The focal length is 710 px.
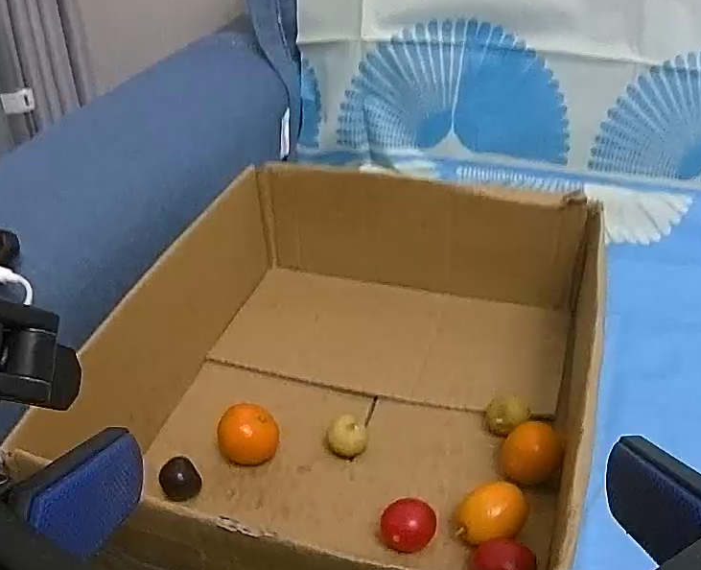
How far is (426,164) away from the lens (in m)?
0.799

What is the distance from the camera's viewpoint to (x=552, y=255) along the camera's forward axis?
1.757ft

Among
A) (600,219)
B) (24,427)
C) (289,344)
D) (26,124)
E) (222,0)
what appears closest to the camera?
(24,427)

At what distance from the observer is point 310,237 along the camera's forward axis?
0.601 metres

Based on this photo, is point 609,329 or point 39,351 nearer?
point 39,351

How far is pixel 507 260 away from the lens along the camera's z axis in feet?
1.806

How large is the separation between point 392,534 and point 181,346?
0.678 ft

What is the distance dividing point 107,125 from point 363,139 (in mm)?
302

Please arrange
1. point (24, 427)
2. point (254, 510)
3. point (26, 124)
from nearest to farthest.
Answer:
1. point (24, 427)
2. point (254, 510)
3. point (26, 124)

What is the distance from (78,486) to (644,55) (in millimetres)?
738

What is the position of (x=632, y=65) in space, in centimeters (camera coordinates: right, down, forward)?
(29.8, -23.3, 69.8)

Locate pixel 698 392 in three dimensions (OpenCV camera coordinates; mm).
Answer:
(264, 84, 499)

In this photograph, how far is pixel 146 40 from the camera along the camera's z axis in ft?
3.574

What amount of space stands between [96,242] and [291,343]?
0.165 meters

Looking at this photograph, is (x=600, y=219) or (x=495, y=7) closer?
(x=600, y=219)

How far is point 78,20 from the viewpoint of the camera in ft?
3.574

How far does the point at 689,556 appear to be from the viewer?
71 millimetres

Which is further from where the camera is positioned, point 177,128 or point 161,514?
point 177,128

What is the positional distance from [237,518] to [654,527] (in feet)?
1.110

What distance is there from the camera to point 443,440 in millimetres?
457

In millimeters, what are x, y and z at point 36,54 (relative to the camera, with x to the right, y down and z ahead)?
(-491, -356, 1005)

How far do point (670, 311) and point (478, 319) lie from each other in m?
0.178

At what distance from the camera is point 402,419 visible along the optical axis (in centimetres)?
47.5
